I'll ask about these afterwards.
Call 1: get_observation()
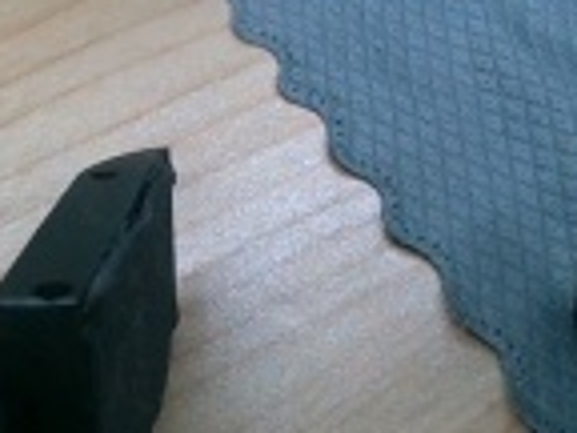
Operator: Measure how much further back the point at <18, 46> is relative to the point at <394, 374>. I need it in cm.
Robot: Around 2.4 centimetres.
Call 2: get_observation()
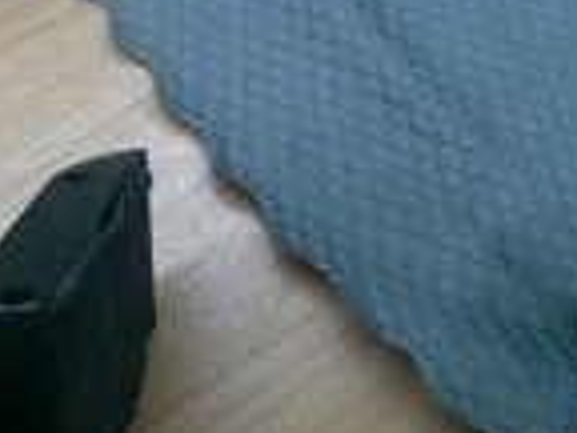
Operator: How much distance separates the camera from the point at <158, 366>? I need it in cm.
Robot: Around 10.7 centimetres.
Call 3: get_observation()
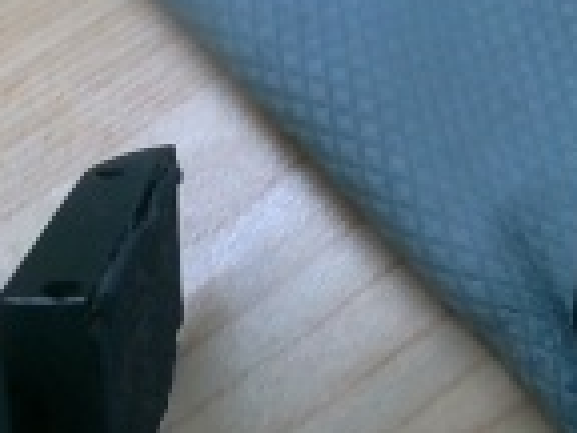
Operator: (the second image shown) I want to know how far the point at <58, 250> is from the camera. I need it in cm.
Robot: Around 7.4 centimetres.
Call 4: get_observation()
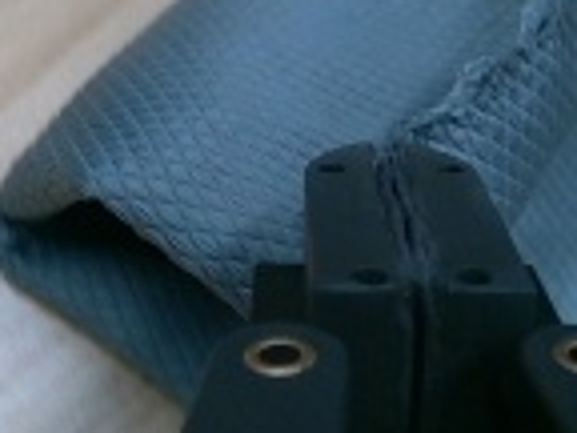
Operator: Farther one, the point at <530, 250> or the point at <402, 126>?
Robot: The point at <530, 250>.
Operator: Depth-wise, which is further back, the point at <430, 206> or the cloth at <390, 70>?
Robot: The cloth at <390, 70>.
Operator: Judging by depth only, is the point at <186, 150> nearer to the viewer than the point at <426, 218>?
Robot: No.
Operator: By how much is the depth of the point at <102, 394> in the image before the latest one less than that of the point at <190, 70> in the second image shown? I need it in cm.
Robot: 5.5 centimetres.
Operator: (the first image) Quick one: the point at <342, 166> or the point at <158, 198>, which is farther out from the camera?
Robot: The point at <342, 166>.
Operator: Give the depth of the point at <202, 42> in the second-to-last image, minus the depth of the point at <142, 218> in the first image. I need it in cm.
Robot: 4.9 centimetres.
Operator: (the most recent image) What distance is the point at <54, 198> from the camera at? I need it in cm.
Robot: Around 11.6 centimetres.
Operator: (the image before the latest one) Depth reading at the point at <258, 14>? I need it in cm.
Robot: Around 12.9 centimetres.
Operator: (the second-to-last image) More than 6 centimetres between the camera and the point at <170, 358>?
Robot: Yes.
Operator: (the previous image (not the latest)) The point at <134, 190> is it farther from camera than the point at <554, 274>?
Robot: No.
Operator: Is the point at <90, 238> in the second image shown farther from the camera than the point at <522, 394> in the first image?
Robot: No.
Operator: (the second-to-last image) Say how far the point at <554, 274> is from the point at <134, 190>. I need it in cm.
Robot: Around 5.5 centimetres.
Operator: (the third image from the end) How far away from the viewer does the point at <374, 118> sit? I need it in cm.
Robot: Around 12.2 centimetres.
